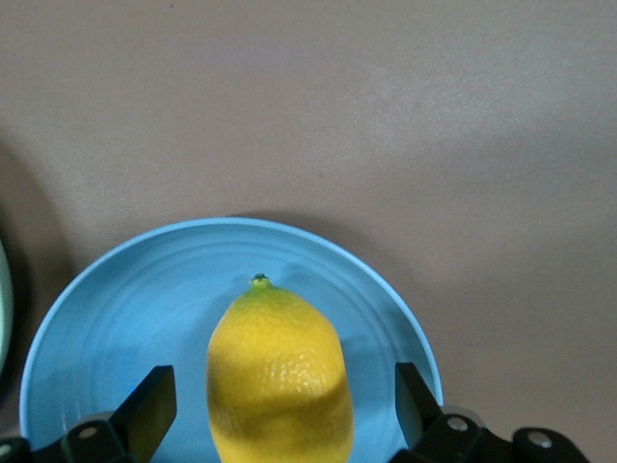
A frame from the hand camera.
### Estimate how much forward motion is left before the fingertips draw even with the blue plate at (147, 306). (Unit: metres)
0.016 metres

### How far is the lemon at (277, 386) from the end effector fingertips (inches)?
1.5 inches

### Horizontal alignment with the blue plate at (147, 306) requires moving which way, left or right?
left

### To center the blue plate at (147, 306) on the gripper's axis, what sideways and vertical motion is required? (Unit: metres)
left 0.067 metres / up 0.023 metres

